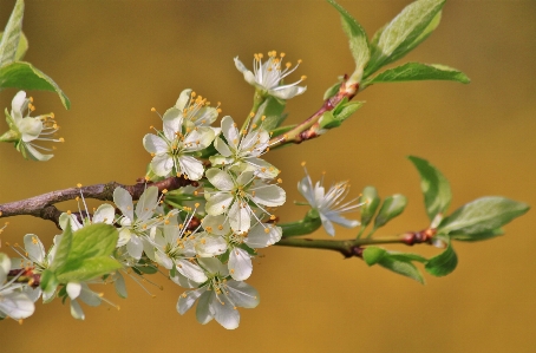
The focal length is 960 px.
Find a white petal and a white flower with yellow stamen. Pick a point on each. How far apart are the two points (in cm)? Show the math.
White petal: pixel (226, 312), depth ≈ 26.0 cm
White flower with yellow stamen: pixel (216, 295), depth ≈ 25.5 cm
Offset in the image plane ≈ 0.6 cm
Depth offset = 26.0 − 25.5 = 0.5 cm
Total distance = √(offset in the image plane² + depth offset²) = √(0.6² + 0.5²) = 0.8 cm
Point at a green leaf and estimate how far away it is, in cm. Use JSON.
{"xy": [418, 73], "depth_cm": 26.2}
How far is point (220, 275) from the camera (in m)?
0.250
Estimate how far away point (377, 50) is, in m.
0.273
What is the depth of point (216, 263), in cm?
24.7
